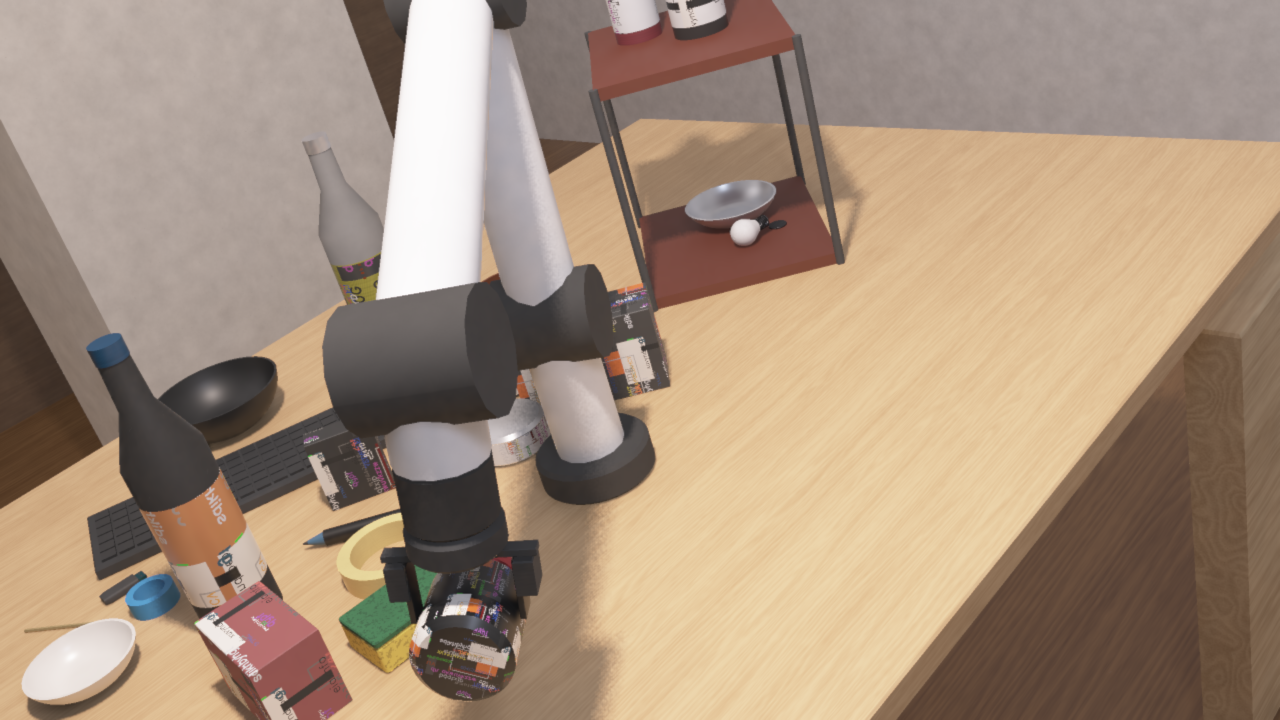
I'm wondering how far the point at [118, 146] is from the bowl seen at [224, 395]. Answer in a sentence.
The 3D distance between the bowl seen at [224, 395] and the point at [118, 146] comes to 1.19 metres.
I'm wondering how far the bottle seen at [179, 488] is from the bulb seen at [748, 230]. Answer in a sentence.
The 3D distance between the bulb seen at [748, 230] and the bottle seen at [179, 488] comes to 0.77 metres.
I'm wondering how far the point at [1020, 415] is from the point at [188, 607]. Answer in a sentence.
The 3D distance between the point at [188, 607] and the point at [1020, 415] comes to 0.82 metres.
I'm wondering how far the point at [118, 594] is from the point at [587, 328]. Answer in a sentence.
The 3D distance between the point at [587, 328] and the point at [118, 594] comes to 0.57 metres.
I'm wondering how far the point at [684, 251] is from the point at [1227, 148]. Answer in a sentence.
The 3D distance between the point at [1227, 148] and the point at [684, 251] comes to 0.67 metres.
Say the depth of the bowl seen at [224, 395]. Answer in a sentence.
In camera coordinates, the bowl seen at [224, 395] has a depth of 1.60 metres.
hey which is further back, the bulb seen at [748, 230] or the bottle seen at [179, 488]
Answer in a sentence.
Given the bulb seen at [748, 230] and the bottle seen at [179, 488], the farther one from the lens is the bulb.
